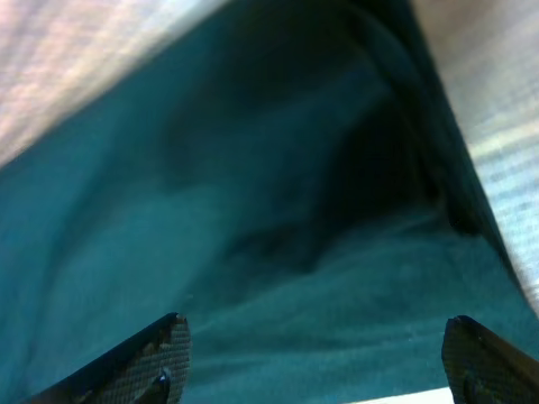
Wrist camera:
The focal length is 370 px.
2 in forward along the gripper axis — would that still leave it short of the dark fabric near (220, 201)? True or false?
=> True.
lateral/vertical alignment correction for the dark fabric
=> Left: 1.6 in, up: 0.2 in.
